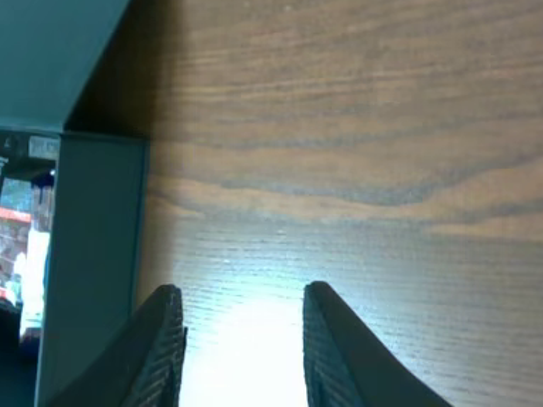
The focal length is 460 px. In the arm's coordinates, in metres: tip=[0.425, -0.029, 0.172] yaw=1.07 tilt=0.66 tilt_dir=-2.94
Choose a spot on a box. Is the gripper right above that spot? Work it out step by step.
Box: at (0, 75)
Where the gripper would land: (384, 231)
Error right in the image ≈ -0.240 m
Error up in the image ≈ 0.098 m
Image right, in the arm's axes = (cos(yaw), sin(yaw)) = (cos(1.07), sin(1.07)) = (0.480, 0.877)
Image up, in the arm's axes = (-sin(yaw), cos(yaw)) = (-0.877, 0.480)
Move = error right × image right + error up × image up = -0.240 × (0.480, 0.877) + 0.098 × (-0.877, 0.480) = (-0.201, -0.163) m
New position = tip + move = (0.425, -0.029) + (-0.201, -0.163) = (0.224, -0.192) m
Distance to move = √((-0.201)² + (-0.163)²) = 0.259 m
Lined up (within 0.02 m)? 0.259 ≥ 0.02, so no
